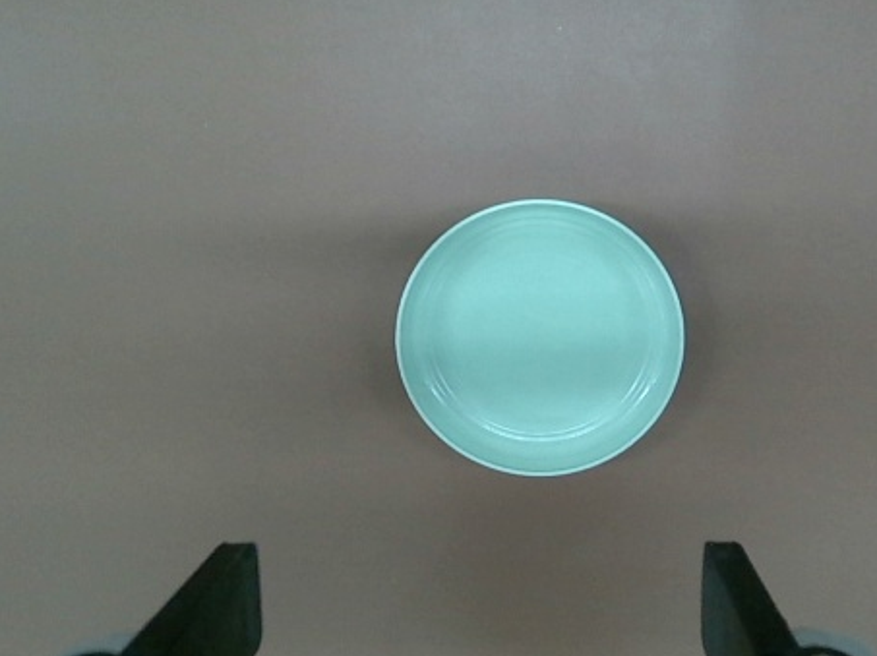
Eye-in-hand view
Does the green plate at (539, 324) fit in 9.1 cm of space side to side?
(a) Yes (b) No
(b)
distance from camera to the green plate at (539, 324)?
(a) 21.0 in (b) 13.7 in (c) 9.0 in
(a)
